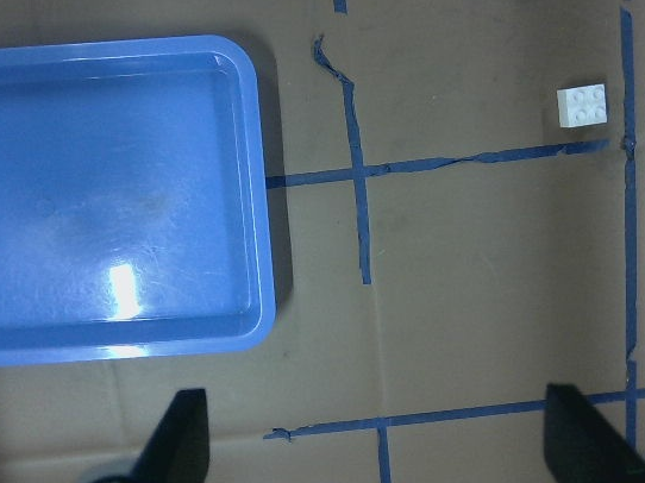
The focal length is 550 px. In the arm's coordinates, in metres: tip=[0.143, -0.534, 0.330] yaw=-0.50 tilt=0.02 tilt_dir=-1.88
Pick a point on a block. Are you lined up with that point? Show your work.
Block: at (582, 104)
Going straight down, the gripper lands at: (345, 223)
Gap right in the image ≈ 0.198 m
Gap up in the image ≈ 0.100 m
Image right, in the arm's axes = (cos(yaw), sin(yaw)) = (cos(-0.50), sin(-0.50)) = (0.878, -0.479)
Image up, in the arm's axes = (-sin(yaw), cos(yaw)) = (0.479, 0.878)
Move = gap right × image right + gap up × image up = 0.198 × (0.878, -0.479) + 0.100 × (0.479, 0.878) = (0.222, -0.007) m
Goal = tip + move = (0.143, -0.534) + (0.222, -0.007) = (0.365, -0.541) m
Distance to move = √(0.222² + (-0.007)²) = 0.222 m
Lined up (within 0.02 m)? 0.222 ≥ 0.02, so no
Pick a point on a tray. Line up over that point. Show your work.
Tray: at (108, 219)
Going straight down, the gripper lands at: (345, 223)
Gap right in the image ≈ -0.208 m
Gap up in the image ≈ 0.007 m
Image right, in the arm's axes = (cos(yaw), sin(yaw)) = (cos(-0.50), sin(-0.50)) = (0.878, -0.479)
Image up, in the arm's axes = (-sin(yaw), cos(yaw)) = (0.479, 0.878)
Move = gap right × image right + gap up × image up = -0.208 × (0.878, -0.479) + 0.007 × (0.479, 0.878) = (-0.179, 0.106) m
Goal = tip + move = (0.143, -0.534) + (-0.179, 0.106) = (-0.036, -0.428) m
Distance to move = √((-0.179)² + 0.106²) = 0.208 m
Lined up to begin with (within 0.02 m)? 0.208 ≥ 0.02, so no
